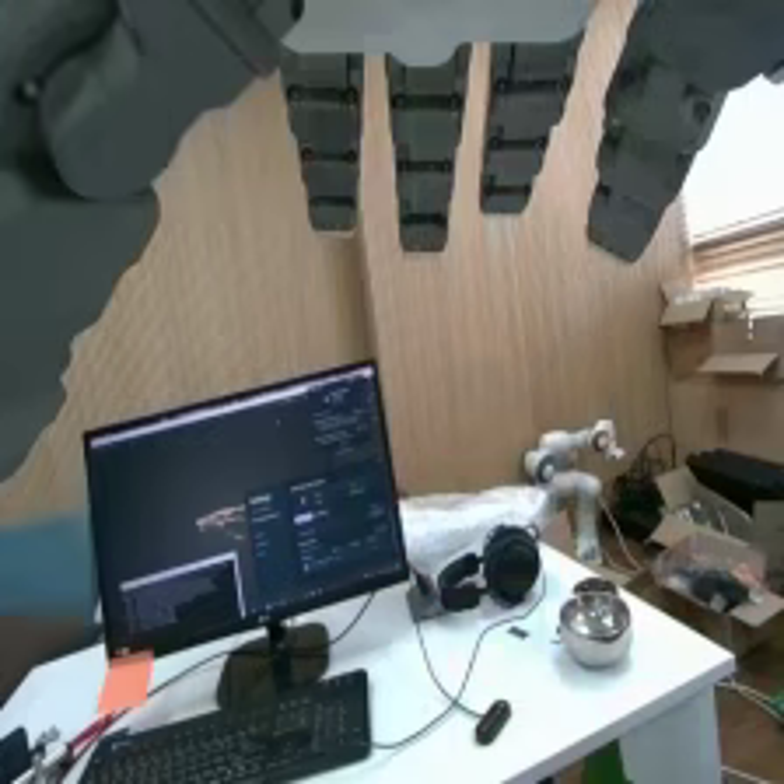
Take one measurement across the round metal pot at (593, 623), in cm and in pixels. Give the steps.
Actual size ~ 10.5 cm
Edges: (561, 623), (631, 623)
Apparent size = 631 - 561 = 70 px
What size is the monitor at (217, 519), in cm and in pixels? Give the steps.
Actual size ~ 53.1 cm
Edges: (95, 550), (391, 476)
Apparent size = sqrt((391 - 95)**2 + (550 - 476)**2) = 305 px
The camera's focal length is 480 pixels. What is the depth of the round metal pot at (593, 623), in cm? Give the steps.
Distance from the camera = focal length * actual size / apparent size = 480 * 10.5 / 70 = 72.0 cm
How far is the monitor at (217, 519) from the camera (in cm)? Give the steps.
Distance from the camera = focal length * actual size / apparent size = 480 * 53.1 / 305 = 83.6 cm
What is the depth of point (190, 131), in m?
2.361
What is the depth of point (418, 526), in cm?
99.7
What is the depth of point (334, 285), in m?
2.609
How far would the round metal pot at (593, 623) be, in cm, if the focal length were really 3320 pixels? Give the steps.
Distance from the camera = focal length * actual size / apparent size = 3320 * 10.5 / 70 = 498.0 cm
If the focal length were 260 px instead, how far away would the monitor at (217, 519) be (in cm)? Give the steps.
Distance from the camera = focal length * actual size / apparent size = 260 * 53.1 / 305 = 45.3 cm
